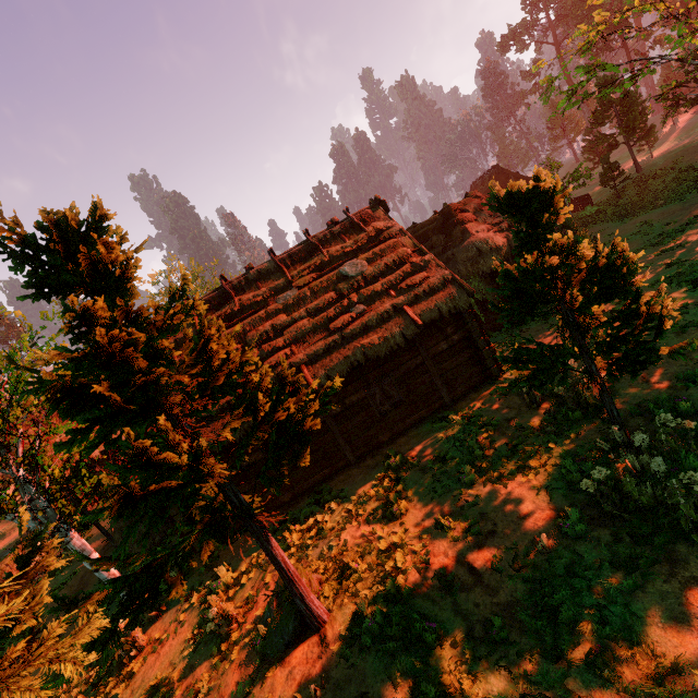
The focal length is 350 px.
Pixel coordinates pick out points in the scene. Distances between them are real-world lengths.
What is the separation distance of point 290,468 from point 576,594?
8.48m

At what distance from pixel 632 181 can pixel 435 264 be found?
28.9m

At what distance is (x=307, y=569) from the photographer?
7.88 m

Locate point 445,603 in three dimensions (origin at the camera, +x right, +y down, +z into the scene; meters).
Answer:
(1.75, 4.62, 6.33)

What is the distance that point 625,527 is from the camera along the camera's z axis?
19.9 ft

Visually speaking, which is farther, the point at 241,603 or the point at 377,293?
the point at 377,293

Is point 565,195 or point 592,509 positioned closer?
point 565,195

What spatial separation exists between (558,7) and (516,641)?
248 ft

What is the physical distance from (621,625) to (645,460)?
9.37ft

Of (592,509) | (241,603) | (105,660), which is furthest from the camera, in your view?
(241,603)

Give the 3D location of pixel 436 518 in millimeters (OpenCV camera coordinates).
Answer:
(2111, 4077, 8391)

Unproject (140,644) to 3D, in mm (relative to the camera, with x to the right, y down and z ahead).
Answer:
(-5582, 7885, 9328)

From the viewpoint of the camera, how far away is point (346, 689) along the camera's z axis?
17.5ft

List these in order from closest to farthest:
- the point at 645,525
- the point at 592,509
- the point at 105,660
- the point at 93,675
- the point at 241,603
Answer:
the point at 105,660, the point at 645,525, the point at 592,509, the point at 241,603, the point at 93,675

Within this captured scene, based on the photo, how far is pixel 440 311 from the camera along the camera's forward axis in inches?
479

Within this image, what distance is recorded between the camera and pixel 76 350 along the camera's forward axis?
16.3 feet

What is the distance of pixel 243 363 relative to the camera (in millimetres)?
7031

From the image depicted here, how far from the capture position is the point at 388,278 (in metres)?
12.7

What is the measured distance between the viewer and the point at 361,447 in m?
12.3

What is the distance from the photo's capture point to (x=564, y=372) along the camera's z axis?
7633 millimetres

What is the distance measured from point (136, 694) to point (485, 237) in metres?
18.9

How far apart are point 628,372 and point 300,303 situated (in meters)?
9.88
